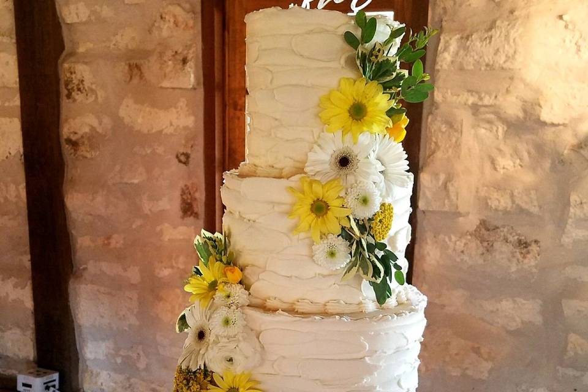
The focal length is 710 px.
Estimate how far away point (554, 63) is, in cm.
94.5
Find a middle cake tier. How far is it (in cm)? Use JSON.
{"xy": [292, 253], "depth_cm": 75.3}
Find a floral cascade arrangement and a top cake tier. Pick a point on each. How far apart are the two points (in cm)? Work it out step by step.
Floral cascade arrangement: at (362, 158), depth ≈ 75.2 cm
Top cake tier: at (292, 82), depth ≈ 74.5 cm
Offset across the image ≈ 10.8 cm
Depth offset = 75.2 − 74.5 = 0.7 cm
Straight-line distance = √(offset across the image² + depth offset²) = √(10.8² + 0.7²) = 10.8 cm
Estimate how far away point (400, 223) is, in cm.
78.7
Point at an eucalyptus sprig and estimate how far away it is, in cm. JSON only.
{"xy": [391, 62], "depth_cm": 75.3}
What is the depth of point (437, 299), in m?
1.041
